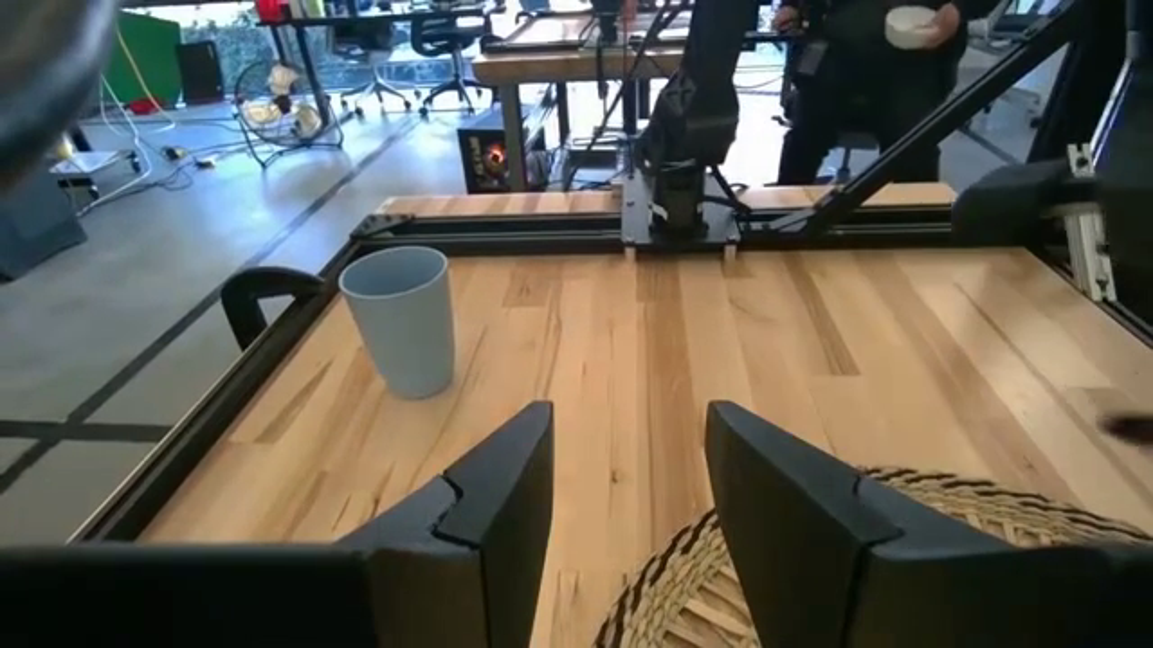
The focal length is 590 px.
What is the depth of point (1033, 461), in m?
0.38
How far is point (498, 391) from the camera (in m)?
0.48
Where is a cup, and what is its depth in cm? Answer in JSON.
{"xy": [399, 319], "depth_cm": 42.1}
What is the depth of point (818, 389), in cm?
45.8
